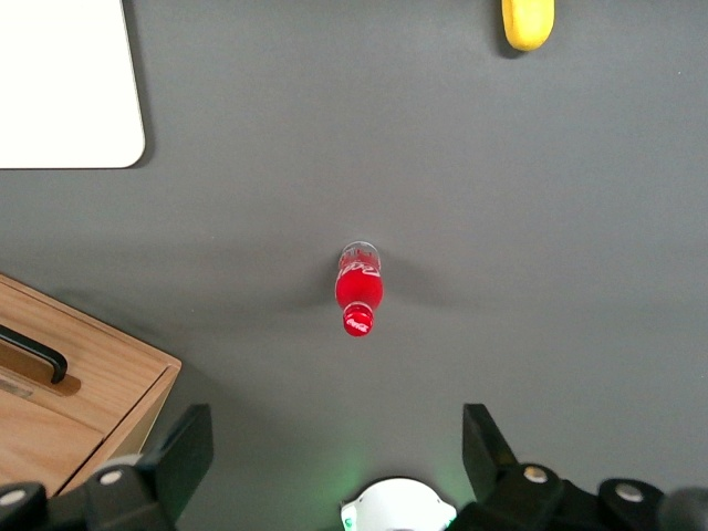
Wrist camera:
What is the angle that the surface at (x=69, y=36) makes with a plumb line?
~90 deg
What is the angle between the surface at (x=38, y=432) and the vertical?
~3 deg
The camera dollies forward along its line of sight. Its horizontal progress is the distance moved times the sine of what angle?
~19 deg
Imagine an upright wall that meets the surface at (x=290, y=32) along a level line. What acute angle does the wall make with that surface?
~90 deg
